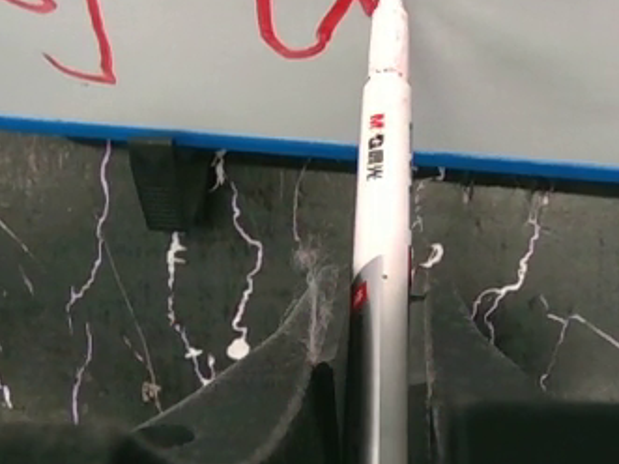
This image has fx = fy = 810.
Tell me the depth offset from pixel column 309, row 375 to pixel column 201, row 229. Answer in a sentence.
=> Pixel column 201, row 229 sits 17.2 cm further back.
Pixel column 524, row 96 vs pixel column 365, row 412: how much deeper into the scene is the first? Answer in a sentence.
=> My estimate is 9.2 cm.
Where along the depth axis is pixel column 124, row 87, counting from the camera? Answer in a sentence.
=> I'd estimate 22.7 cm.
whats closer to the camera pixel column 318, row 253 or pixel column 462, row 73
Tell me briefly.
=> Pixel column 462, row 73, it seems.
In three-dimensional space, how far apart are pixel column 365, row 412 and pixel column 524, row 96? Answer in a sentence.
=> It comes to 11.7 cm.
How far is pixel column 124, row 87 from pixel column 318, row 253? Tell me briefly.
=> Close to 7.6 cm.
